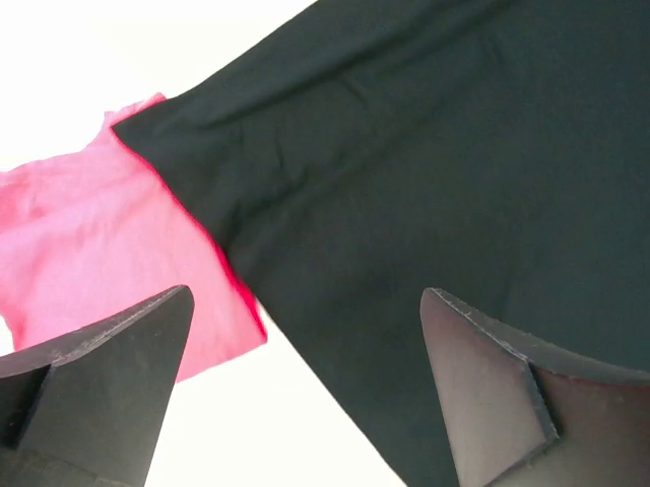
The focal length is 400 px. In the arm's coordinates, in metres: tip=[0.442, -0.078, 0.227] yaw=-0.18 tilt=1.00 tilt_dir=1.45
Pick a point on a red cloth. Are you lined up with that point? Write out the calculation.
Red cloth: at (98, 237)
Where the gripper would land if lowered vertically: (337, 295)
Error right in the image ≈ -0.207 m
Error up in the image ≈ 0.050 m
Image right, in the arm's axes = (cos(yaw), sin(yaw)) = (cos(-0.18), sin(-0.18)) = (0.984, -0.179)
Image up, in the arm's axes = (-sin(yaw), cos(yaw)) = (0.179, 0.984)
Move = error right · image right + error up · image up = -0.207 · (0.984, -0.179) + 0.050 · (0.179, 0.984) = (-0.195, 0.086) m
New position = tip + move = (0.442, -0.078) + (-0.195, 0.086) = (0.247, 0.008) m
Length of the move = √((-0.195)² + 0.086²) = 0.213 m
Lined up (within 0.02 m)? 0.213 ≥ 0.02, so no
